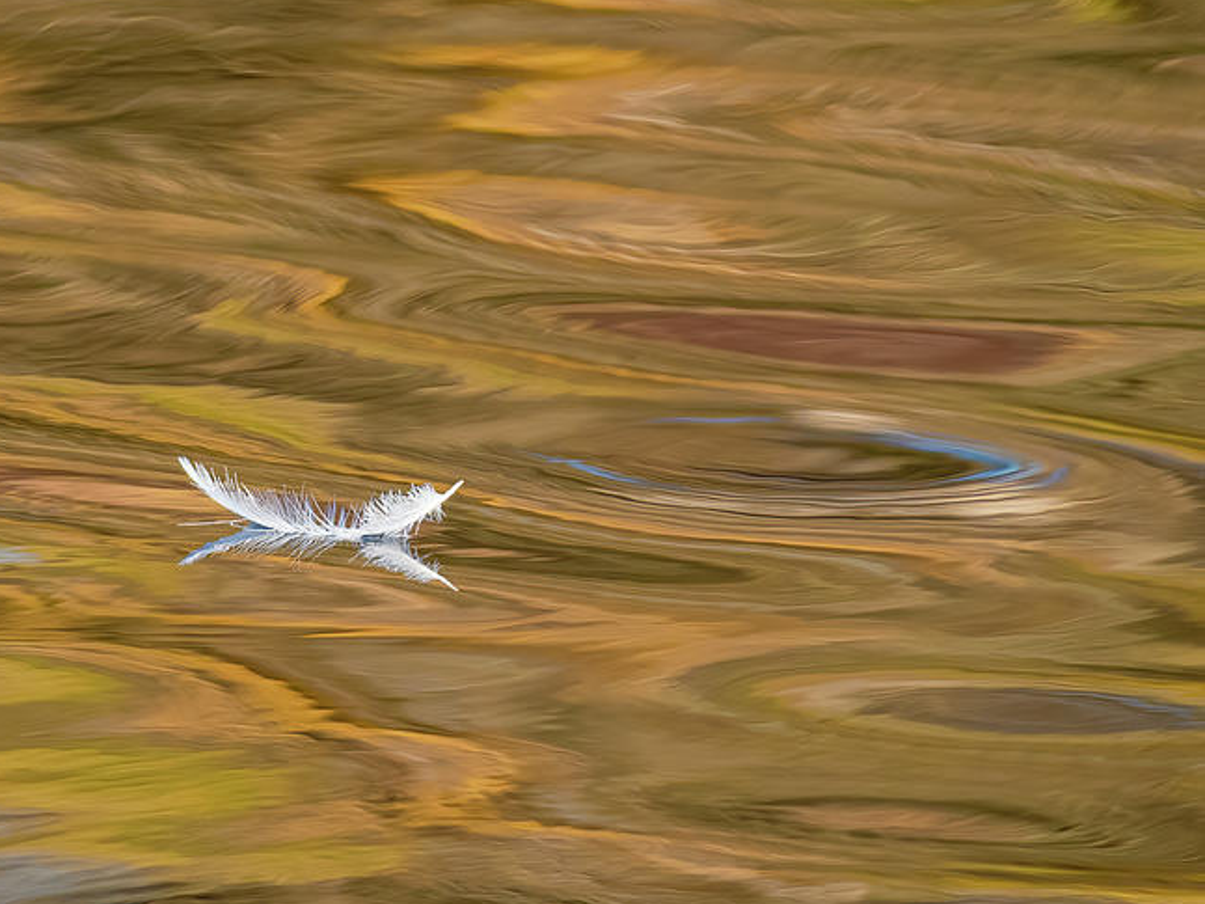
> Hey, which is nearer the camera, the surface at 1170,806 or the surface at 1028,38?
the surface at 1170,806
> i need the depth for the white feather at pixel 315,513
around 91.2 cm
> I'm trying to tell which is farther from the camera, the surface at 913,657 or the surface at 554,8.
the surface at 554,8
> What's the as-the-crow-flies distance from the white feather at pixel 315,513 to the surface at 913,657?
around 17.0 cm
